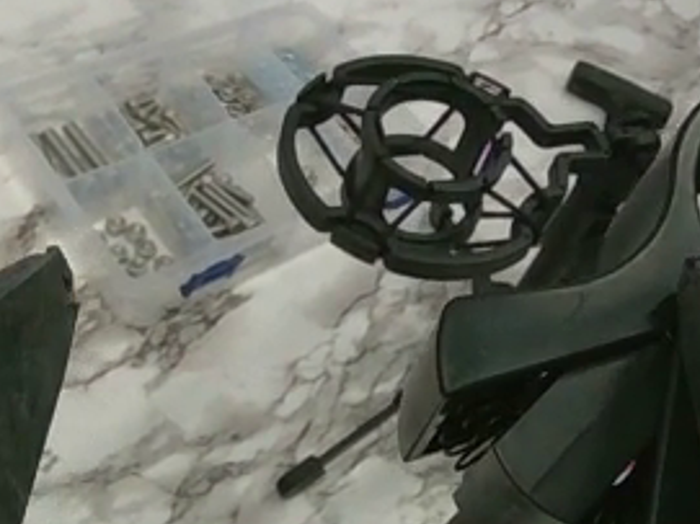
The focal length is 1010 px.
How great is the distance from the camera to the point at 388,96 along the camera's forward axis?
1.128 ft

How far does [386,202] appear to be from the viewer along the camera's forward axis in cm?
33.3

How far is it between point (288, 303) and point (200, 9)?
221mm

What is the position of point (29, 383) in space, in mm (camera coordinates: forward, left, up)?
(141, 43, -16)

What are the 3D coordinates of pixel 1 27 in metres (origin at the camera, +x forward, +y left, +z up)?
(0.580, 0.199, 0.135)

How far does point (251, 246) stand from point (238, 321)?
41 mm

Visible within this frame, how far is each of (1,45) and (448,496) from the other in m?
0.35

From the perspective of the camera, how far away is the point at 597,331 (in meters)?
0.14

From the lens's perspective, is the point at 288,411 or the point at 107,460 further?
the point at 288,411

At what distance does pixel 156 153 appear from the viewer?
52.0 cm

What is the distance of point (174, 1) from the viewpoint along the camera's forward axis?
2.067ft

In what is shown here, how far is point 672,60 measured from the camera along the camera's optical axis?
73.8cm

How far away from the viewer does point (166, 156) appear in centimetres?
52.2

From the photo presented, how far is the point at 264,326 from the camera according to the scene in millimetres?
510

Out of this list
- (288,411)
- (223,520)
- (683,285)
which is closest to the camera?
(683,285)

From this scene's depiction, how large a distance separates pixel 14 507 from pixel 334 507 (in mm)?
340

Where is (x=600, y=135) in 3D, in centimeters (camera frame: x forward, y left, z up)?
(36.6, -9.3, 4.7)

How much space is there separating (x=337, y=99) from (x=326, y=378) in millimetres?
192

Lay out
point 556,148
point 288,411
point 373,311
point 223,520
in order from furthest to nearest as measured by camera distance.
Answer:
point 373,311 > point 288,411 > point 223,520 > point 556,148

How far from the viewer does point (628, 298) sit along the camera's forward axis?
0.485 ft

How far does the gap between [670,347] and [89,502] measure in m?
0.34

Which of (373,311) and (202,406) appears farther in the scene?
(373,311)
